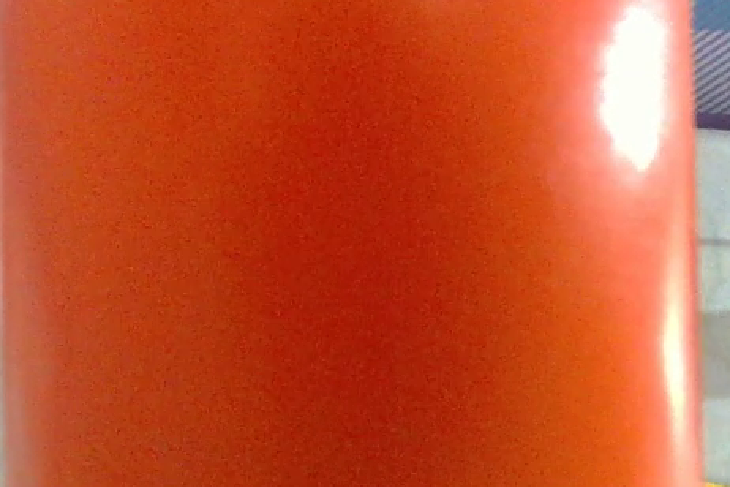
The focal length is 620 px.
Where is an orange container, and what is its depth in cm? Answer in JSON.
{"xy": [343, 124], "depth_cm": 4.6}
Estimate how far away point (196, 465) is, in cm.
4.9
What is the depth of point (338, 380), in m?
0.047
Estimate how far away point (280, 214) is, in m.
0.047
